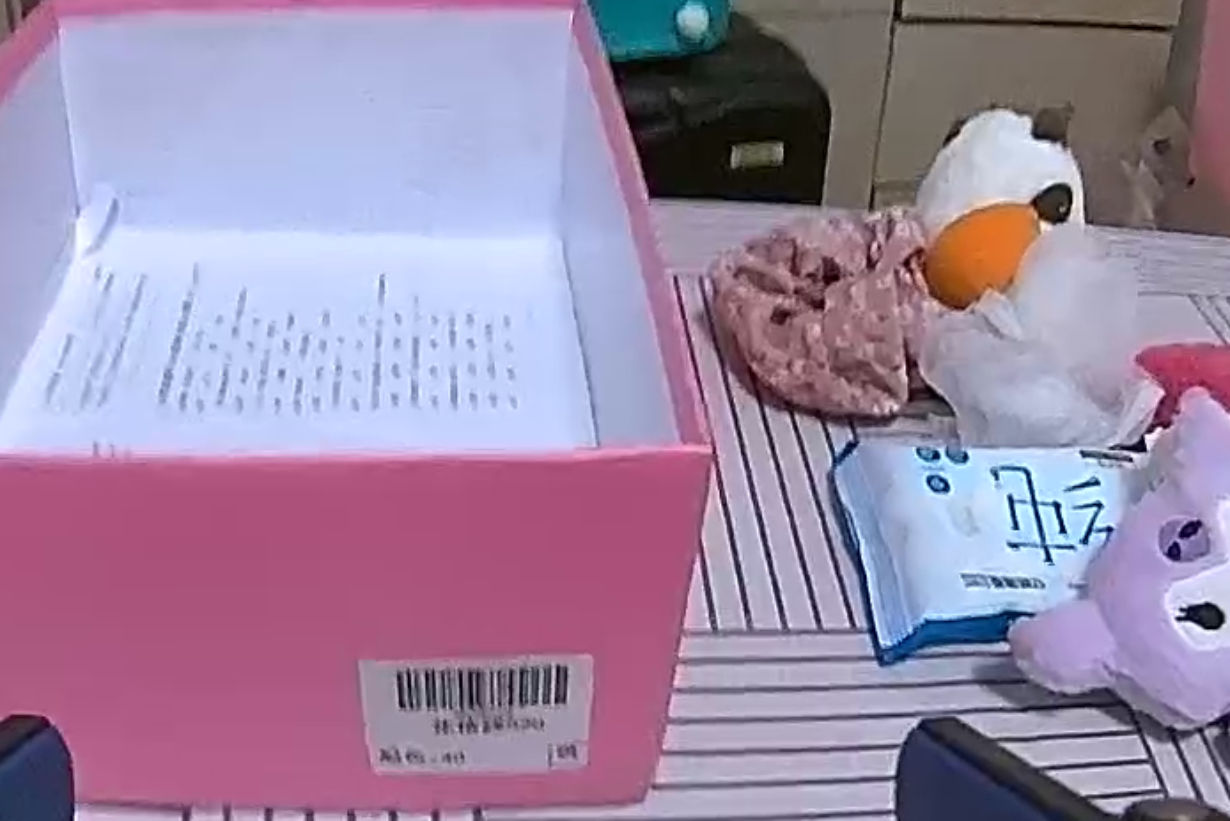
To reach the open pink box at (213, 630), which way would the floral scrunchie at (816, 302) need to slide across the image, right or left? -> Left.
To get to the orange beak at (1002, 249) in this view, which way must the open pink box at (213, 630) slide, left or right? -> Right.
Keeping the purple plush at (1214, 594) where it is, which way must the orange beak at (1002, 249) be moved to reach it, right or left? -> Right.
